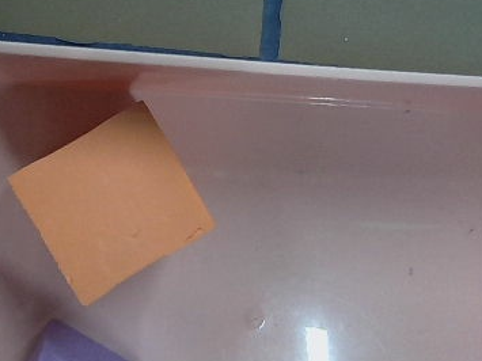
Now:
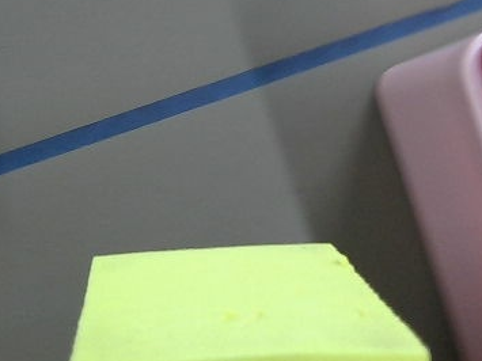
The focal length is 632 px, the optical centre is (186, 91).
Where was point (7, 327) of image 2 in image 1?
out of view
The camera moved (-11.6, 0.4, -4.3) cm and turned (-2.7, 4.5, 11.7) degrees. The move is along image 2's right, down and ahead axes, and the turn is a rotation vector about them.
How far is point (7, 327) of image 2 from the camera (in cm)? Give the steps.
In image 1: out of view, so can't triangulate
Depth ≈ 32.9 cm
